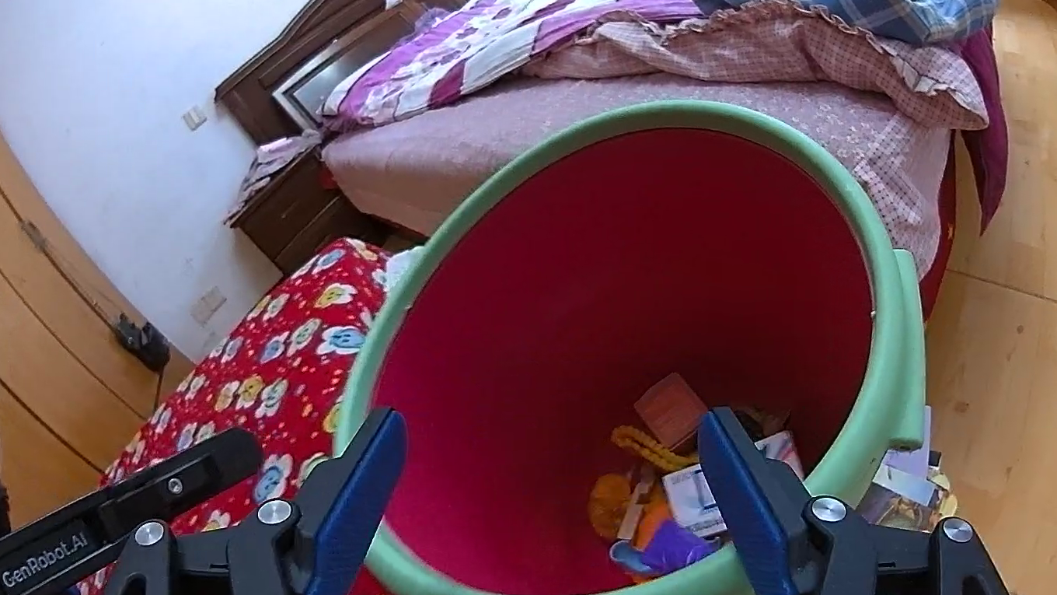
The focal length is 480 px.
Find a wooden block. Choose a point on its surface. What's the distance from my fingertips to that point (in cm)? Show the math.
Where the fingertips would meet: at (561, 419), depth ≈ 12.9 cm
Wooden block: at (669, 408), depth ≈ 35.4 cm
Ahead = object depth - fingertip depth = 35.4 - 12.9 = 22.5 cm
Right of the fingertips ≈ 8.5 cm
Down from the fingertips ≈ 5.7 cm
Distance = √(ahead² + right² + down²) = √(22.5² + 8.5² + 5.7²) = 24.7 cm
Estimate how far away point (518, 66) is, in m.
0.885
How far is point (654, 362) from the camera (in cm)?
35.8
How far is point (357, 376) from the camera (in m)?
0.218
